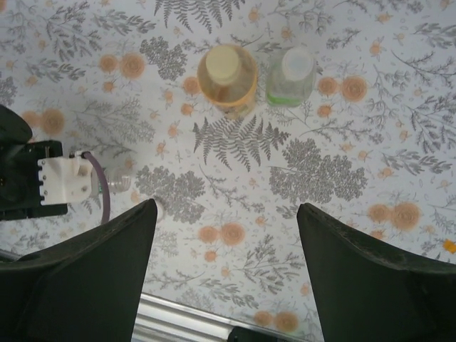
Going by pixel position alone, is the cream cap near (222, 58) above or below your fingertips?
above
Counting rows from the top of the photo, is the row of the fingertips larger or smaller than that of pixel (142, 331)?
smaller
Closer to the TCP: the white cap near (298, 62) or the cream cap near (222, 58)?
cream cap
